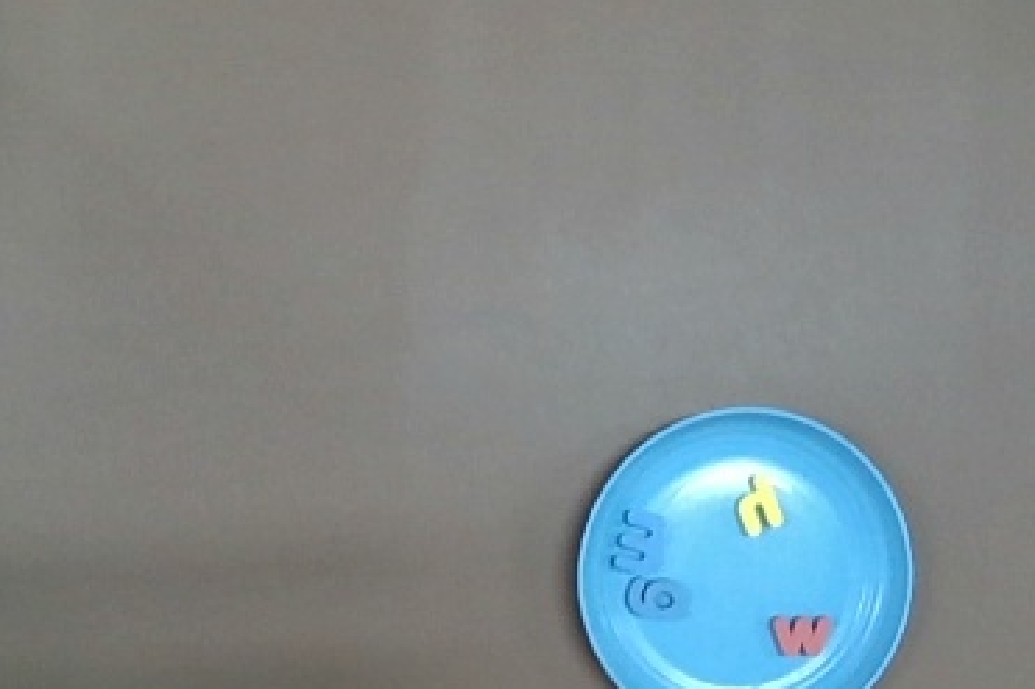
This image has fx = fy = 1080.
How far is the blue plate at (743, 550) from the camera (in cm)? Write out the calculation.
Actual size ≈ 19.7 cm
Opposite edges: (578, 576), (910, 576)
Apparent size = 910 - 578 = 332 px
Depth = focal length × actual size / apparent size = 1080 × 19.7 / 332 = 64.1 cm
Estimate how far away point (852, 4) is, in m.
0.65
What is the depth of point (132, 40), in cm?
63.5
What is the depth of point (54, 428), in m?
0.64
